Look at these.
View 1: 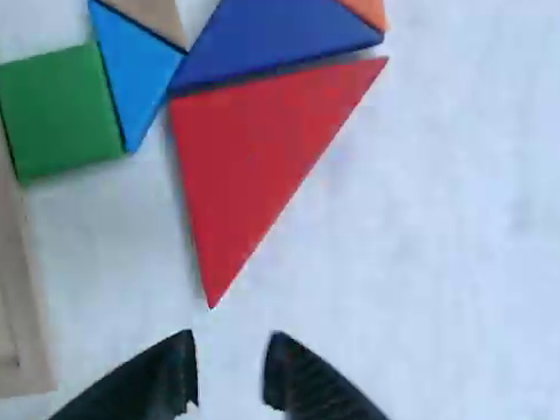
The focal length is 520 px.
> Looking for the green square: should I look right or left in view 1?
left
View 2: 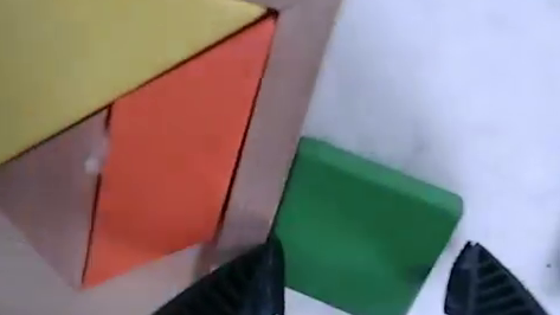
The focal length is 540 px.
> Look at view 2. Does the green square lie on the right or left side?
right
